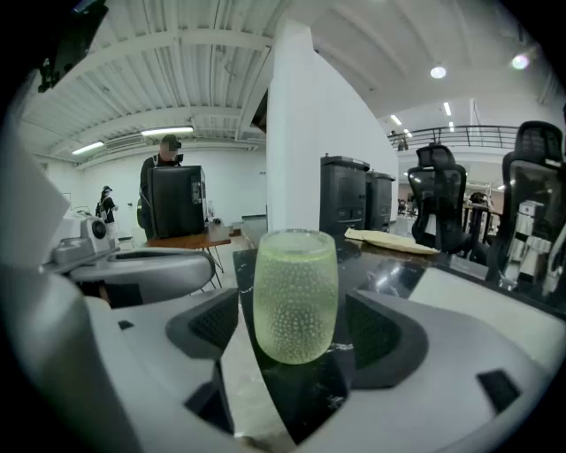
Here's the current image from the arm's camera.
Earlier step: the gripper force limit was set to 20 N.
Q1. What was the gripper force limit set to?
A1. 20 N

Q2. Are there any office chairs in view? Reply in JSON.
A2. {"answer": "yes"}

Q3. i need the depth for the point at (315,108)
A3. The depth is 26 in.

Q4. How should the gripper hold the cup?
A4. Gently, by its sides, keeping it upright.

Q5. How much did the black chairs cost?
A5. Can't tell from the photo.

